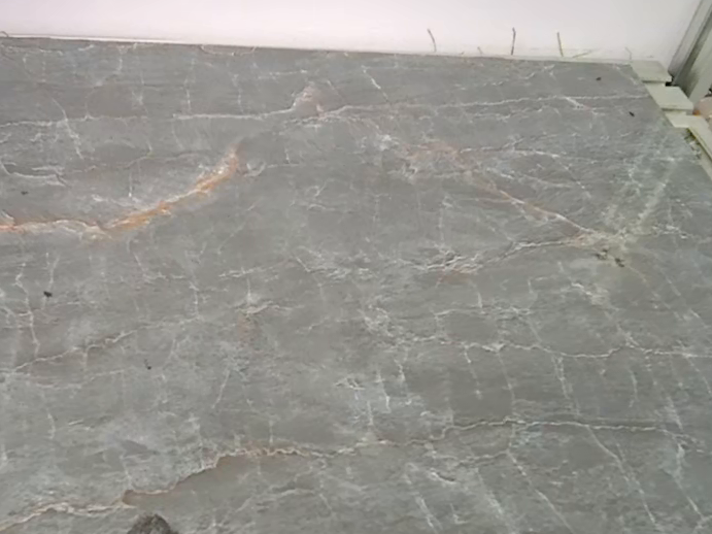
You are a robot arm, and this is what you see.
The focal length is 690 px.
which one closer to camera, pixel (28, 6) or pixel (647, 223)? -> Of the two, pixel (28, 6) and pixel (647, 223), the one nearest the camera is pixel (647, 223).
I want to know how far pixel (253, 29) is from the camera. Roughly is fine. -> Measured from the camera, pixel (253, 29) is 43 cm away.
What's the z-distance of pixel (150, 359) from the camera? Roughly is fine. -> The depth of pixel (150, 359) is 22 cm.
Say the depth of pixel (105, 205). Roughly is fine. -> The camera depth at pixel (105, 205) is 28 cm.
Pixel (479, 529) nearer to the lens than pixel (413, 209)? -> yes
